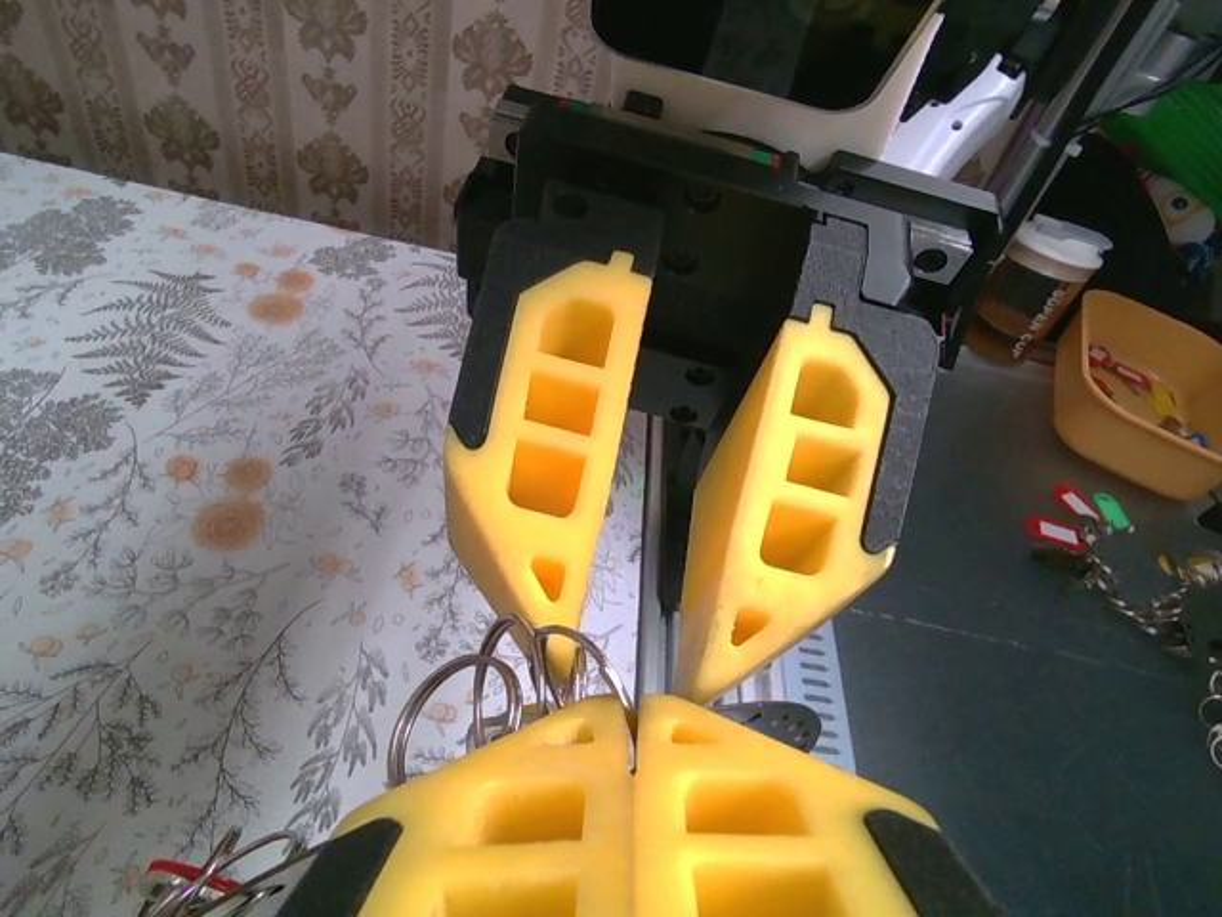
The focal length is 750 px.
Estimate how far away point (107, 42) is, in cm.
64.7
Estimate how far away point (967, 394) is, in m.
0.72
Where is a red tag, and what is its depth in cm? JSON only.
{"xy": [1054, 533], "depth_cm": 59.8}
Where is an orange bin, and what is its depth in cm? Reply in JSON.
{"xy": [1138, 335], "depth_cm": 80.1}
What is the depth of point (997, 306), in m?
0.75
